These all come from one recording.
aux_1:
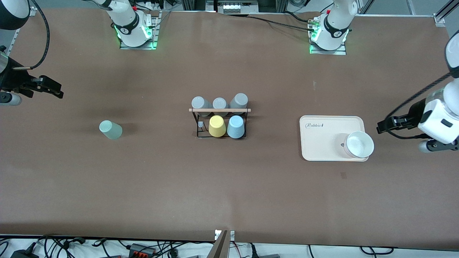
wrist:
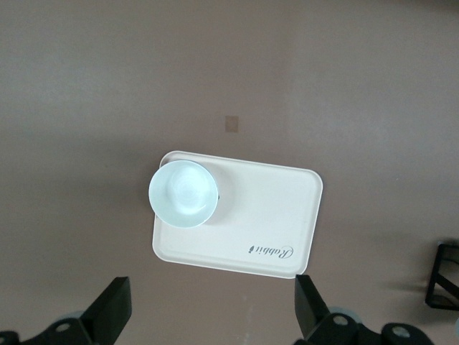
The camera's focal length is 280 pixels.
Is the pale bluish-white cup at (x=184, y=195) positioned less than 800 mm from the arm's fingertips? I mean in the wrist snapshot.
yes

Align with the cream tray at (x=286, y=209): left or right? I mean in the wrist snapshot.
right

